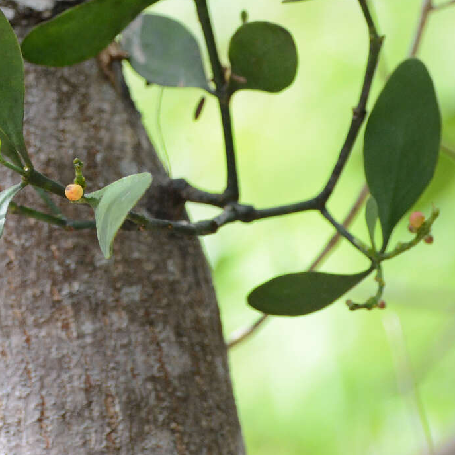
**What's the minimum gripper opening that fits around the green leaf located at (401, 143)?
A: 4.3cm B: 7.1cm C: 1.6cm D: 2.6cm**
C

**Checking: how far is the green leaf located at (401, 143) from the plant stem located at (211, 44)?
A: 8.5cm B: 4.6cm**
B

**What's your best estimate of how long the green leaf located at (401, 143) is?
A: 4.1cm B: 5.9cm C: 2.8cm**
A

